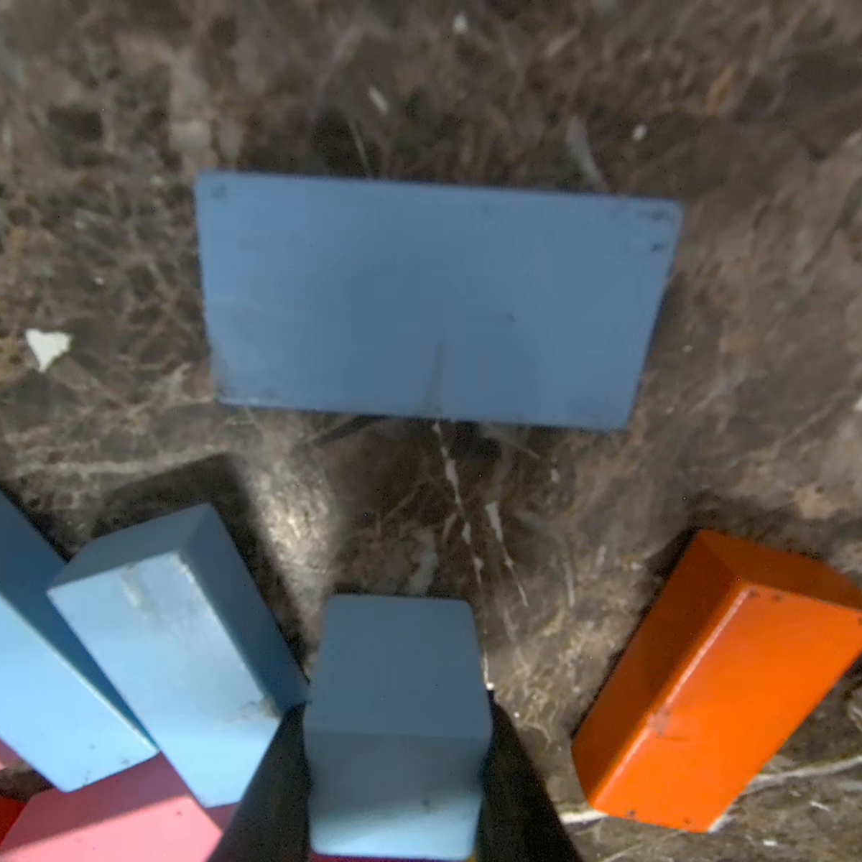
Physically, the blue brick at [394, 297] is about 6.0 cm in length.
The distance between the camera and the blue brick at [394, 297] comes out to 6.4 cm.
